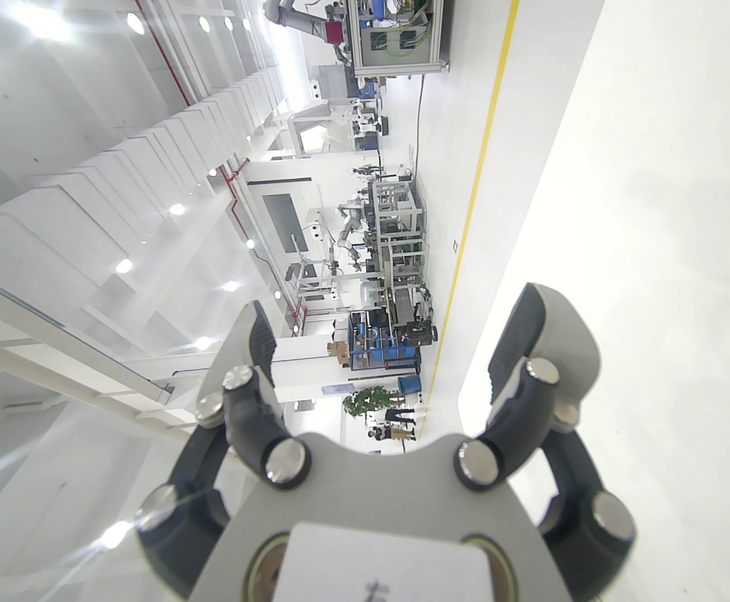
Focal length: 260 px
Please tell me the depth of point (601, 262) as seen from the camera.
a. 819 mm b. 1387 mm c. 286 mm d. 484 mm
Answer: c
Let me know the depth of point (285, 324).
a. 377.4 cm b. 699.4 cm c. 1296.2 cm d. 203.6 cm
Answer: b
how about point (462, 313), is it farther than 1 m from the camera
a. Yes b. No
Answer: a
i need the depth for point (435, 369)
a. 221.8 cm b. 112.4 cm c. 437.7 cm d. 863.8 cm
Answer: c
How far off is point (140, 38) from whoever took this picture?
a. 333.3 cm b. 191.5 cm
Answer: a
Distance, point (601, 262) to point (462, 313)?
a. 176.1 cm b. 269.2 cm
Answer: b
